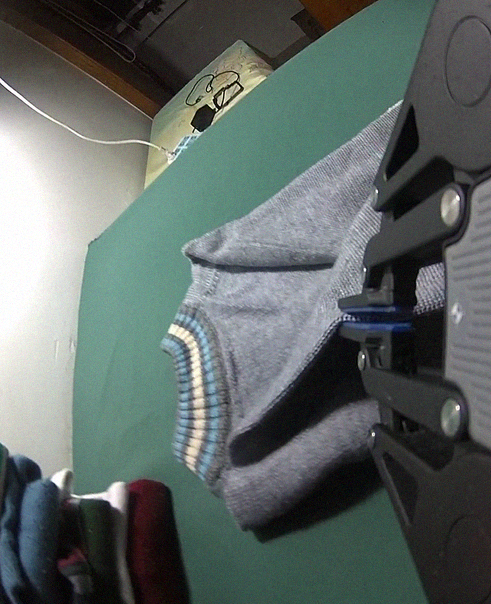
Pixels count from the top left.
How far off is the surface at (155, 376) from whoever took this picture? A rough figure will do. 36 cm
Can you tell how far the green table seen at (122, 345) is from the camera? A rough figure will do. 43 cm
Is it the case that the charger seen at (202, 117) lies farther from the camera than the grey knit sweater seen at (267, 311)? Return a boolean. true
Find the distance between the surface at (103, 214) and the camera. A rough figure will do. 80 cm
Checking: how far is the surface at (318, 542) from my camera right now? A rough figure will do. 18 cm
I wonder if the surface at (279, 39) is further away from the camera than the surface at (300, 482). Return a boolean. true
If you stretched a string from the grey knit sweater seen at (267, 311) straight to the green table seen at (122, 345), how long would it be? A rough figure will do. 23 cm
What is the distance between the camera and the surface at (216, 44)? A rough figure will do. 215 cm
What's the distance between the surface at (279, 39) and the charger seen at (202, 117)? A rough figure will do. 199 cm
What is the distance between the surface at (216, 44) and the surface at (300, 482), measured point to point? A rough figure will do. 282 cm
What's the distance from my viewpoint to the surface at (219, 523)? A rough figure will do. 23 cm
